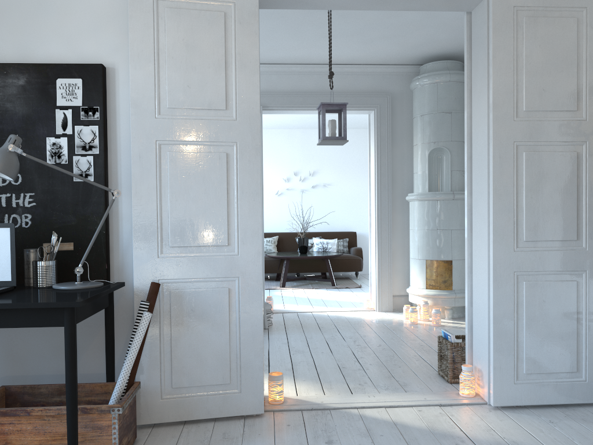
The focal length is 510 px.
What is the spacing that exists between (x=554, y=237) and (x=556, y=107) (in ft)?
2.36

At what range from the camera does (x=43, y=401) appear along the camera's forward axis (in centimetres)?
249

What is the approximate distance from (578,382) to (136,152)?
8.91 ft

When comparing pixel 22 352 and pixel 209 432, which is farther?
pixel 22 352

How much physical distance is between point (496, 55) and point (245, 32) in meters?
1.37

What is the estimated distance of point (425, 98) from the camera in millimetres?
5482

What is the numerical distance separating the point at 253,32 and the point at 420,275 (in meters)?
3.54

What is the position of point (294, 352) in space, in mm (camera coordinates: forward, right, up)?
(4160, -16, -977)

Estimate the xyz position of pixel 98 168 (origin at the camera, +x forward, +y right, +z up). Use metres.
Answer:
(2.72, -1.05, 0.33)

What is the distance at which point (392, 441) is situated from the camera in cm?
247

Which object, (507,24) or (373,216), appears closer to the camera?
(507,24)

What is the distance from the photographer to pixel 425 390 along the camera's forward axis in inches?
126

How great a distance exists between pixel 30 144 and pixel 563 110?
9.48 ft

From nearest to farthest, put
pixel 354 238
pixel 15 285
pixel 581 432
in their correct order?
pixel 15 285, pixel 581 432, pixel 354 238

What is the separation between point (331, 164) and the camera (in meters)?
9.89

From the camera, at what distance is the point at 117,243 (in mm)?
2796

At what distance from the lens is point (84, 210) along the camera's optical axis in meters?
2.72

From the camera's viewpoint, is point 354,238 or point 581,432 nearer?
point 581,432

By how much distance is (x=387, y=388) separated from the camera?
10.6 feet

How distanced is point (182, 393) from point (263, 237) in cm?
318

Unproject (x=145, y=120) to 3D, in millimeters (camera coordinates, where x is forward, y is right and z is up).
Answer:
(2626, -771, 568)

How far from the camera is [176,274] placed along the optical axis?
268cm

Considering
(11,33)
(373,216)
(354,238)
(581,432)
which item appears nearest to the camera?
(581,432)
